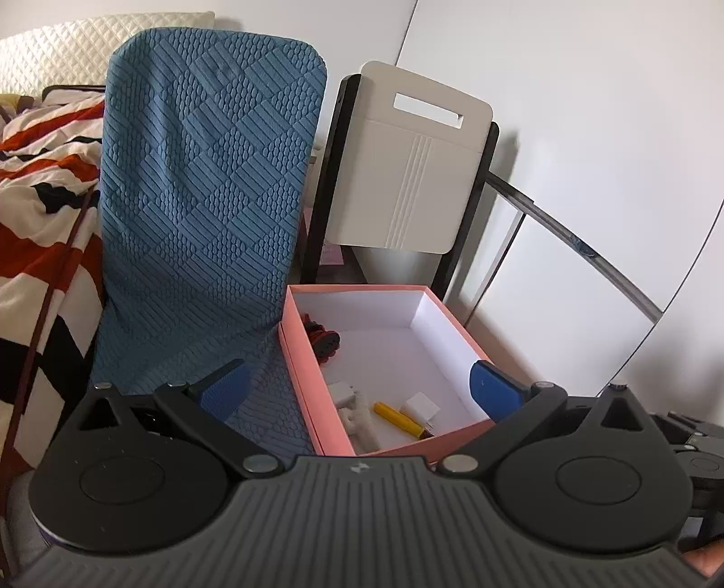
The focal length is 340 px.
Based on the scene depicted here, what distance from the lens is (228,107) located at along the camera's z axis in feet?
1.367

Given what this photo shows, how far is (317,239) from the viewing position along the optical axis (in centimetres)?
59.9

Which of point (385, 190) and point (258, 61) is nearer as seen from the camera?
point (258, 61)

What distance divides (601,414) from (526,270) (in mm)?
608

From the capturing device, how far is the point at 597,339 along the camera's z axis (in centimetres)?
46.7

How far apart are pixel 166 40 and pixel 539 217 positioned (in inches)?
27.88

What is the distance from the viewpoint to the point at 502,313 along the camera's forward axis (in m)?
0.669

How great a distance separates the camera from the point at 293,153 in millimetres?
487

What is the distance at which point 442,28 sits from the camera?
0.873 meters

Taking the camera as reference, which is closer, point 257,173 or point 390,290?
point 257,173

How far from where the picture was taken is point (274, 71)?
40.7 cm

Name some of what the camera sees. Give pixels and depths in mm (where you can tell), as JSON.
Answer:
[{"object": "striped blanket", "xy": [41, 190]}, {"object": "open pink box", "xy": [299, 362], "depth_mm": 511}, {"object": "metal rail", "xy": [566, 235], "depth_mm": 533}, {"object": "blue textured mat", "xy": [204, 204], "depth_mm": 492}, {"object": "yellow pen", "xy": [401, 419], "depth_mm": 529}]

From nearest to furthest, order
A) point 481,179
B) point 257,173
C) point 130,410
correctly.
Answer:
point 130,410 → point 257,173 → point 481,179

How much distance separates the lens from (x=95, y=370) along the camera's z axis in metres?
0.395

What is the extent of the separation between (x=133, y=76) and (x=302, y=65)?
0.845ft

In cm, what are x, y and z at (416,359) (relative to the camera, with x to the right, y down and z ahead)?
(10.1, 14.1, 64.5)

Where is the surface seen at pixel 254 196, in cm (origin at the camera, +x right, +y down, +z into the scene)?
(-17.9, -14.5, 51.5)

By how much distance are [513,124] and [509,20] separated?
1.052 feet
